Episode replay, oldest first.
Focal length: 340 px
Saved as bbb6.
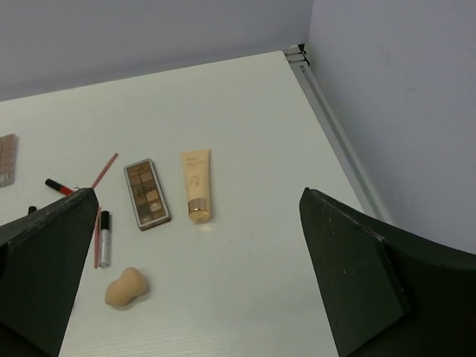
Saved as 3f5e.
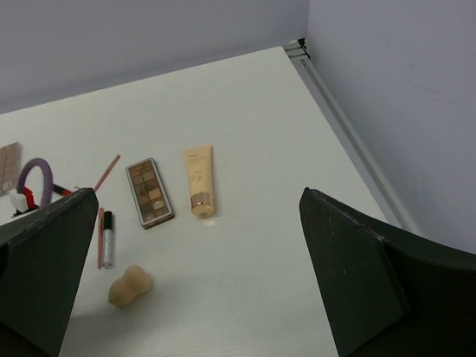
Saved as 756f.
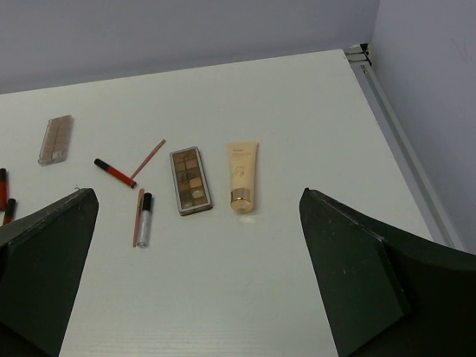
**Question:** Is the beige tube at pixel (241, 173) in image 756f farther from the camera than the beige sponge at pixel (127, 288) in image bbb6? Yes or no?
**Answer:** yes

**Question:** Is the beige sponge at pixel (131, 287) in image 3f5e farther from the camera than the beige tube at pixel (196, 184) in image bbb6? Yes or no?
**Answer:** no

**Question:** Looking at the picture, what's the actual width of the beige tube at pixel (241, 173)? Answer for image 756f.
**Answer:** about 1.4 in

